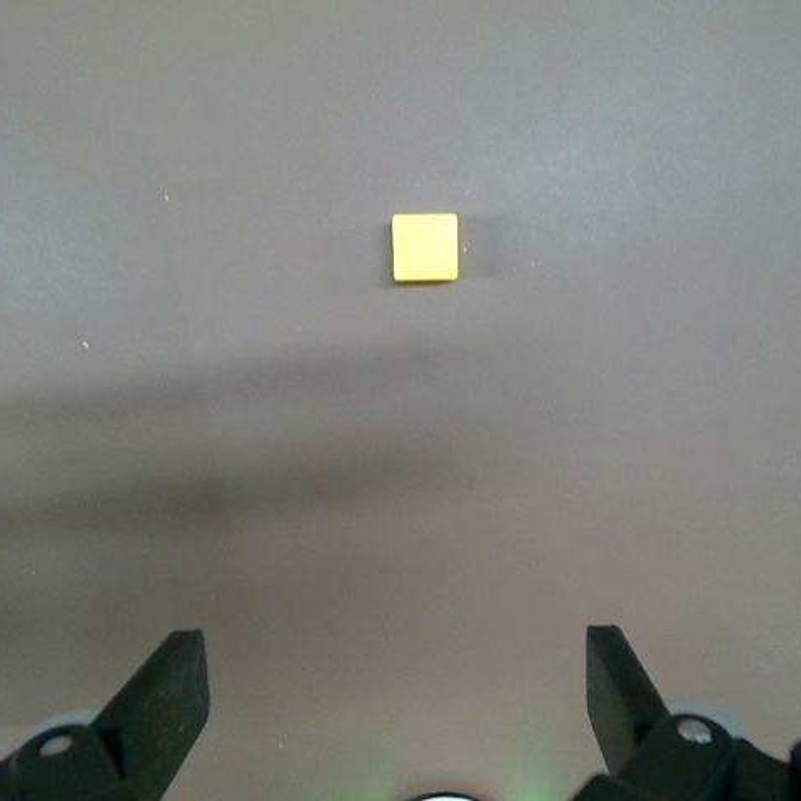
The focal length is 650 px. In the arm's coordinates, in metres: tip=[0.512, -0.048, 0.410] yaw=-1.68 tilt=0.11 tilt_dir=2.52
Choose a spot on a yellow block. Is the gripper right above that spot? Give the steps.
Yellow block: pixel (423, 237)
Where the gripper would land: (448, 371)
Error right in the picture ≈ -0.017 m
Error up in the picture ≈ 0.113 m
Picture right, in the arm's axes = (cos(yaw), sin(yaw)) = (cos(-1.68), sin(-1.68)) = (-0.109, -0.994)
Picture up, in the arm's axes = (-sin(yaw), cos(yaw)) = (0.994, -0.109)
Move = error right · picture right + error up · picture up = -0.017 · (-0.109, -0.994) + 0.113 · (0.994, -0.109) = (0.114, 0.005) m
Goal = tip + move = (0.512, -0.048) + (0.114, 0.005) = (0.626, -0.043) m
Distance to move = √(0.114² + 0.005²) = 0.114 m
Lined up (within 0.02 m)? 0.114 ≥ 0.02, so no
